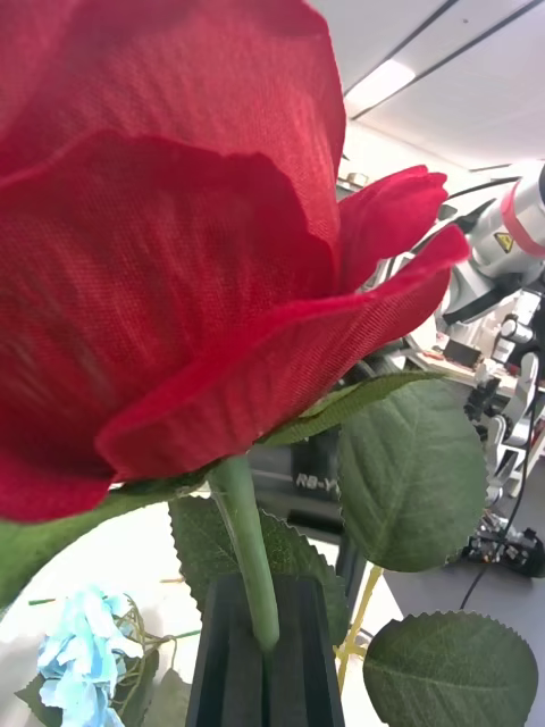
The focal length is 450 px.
Prompt: Estimate the distance from the camera to the spot at column 525, row 381. Report lengths in meters.
Response: 2.09 metres

Prompt: Estimate the distance from the camera to the spot at column 470, row 168. Report lengths in meters.
Response: 4.93 metres

Prompt: From this vantage point, how far off is the spot at column 468, row 32, in meters?
Response: 2.97 metres

Prompt: Give me the range from the camera to the spot at column 354, row 100. Report lengths in meters.
Response: 4.55 metres

Prompt: Tell me the distance from the viewpoint to the spot at column 454, row 157. Report lengths in meters.
Response: 4.84 metres

Prompt: Between the spot at column 366, row 128 and the spot at column 66, row 629, which is further from where the shot was taken?
Response: The spot at column 366, row 128

